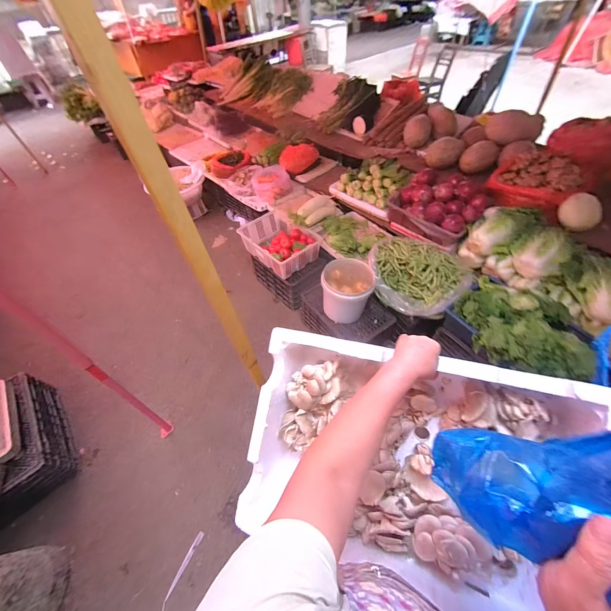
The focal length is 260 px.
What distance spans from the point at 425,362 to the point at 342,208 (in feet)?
5.357

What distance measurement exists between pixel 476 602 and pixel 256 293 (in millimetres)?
1713

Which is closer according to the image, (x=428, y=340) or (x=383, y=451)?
(x=428, y=340)

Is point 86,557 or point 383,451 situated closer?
point 383,451

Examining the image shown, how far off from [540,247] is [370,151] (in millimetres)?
1349

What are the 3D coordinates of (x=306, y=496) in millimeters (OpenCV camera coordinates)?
(1, 206, 284)

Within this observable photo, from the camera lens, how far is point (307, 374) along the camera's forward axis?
2.015 ft

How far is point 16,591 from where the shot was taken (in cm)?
92.1

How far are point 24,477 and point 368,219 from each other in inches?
85.72

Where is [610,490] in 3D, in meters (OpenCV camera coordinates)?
(0.260, 0.158, 0.226)

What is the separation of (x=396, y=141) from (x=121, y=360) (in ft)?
7.818

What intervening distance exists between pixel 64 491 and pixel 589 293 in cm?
255.6

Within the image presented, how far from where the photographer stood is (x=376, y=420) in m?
0.368

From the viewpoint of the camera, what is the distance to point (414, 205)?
1.480 meters

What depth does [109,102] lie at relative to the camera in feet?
1.080

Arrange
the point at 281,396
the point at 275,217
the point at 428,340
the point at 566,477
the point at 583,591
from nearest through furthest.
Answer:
1. the point at 583,591
2. the point at 566,477
3. the point at 428,340
4. the point at 281,396
5. the point at 275,217

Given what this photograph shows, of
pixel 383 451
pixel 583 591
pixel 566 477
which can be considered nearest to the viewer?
pixel 583 591

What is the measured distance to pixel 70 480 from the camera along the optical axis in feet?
4.367

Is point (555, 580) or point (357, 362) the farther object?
point (357, 362)

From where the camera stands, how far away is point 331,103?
7.672 feet

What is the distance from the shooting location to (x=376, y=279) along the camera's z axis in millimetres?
1385

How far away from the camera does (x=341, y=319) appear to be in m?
1.428

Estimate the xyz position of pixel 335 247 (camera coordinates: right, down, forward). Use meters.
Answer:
(0.178, -0.349, 1.588)
